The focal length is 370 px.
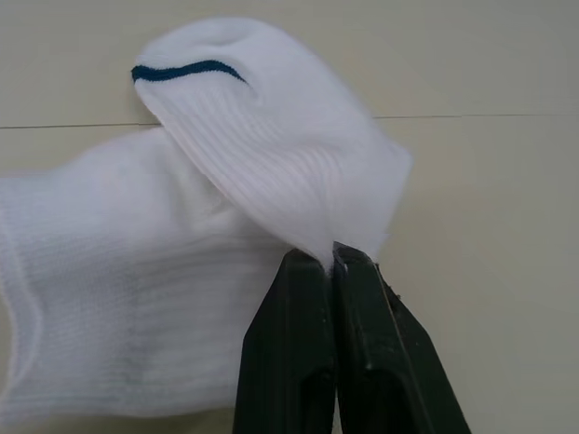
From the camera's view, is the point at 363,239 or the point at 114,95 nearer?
the point at 363,239

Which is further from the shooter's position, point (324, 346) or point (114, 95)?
point (114, 95)

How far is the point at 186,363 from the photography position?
0.084 meters

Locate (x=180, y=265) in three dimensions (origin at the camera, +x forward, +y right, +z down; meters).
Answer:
(0.089, -0.027, 0.012)

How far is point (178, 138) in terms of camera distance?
0.104 m

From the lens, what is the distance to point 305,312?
64mm

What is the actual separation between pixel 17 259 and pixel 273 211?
5.7cm

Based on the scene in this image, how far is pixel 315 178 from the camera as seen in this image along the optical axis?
3.84 inches

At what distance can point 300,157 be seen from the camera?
10.2cm

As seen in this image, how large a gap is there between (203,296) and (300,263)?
29 mm

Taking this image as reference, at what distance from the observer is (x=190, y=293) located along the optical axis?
0.293 feet

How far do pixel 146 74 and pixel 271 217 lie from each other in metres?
0.078

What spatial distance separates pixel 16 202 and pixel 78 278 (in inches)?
0.98

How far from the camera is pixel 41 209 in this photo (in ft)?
0.282

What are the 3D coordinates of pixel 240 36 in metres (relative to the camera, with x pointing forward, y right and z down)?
(0.140, -0.019, -0.069)

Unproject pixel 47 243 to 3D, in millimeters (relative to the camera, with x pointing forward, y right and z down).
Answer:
(82, -54, 6)

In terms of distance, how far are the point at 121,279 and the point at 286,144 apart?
58 millimetres

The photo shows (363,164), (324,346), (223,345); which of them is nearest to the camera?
(324,346)

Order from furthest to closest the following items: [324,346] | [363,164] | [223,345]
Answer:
[363,164] → [223,345] → [324,346]

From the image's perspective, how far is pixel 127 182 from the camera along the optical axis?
96 mm

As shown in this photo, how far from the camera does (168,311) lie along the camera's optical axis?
8.7 cm

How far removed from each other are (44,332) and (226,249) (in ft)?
0.140
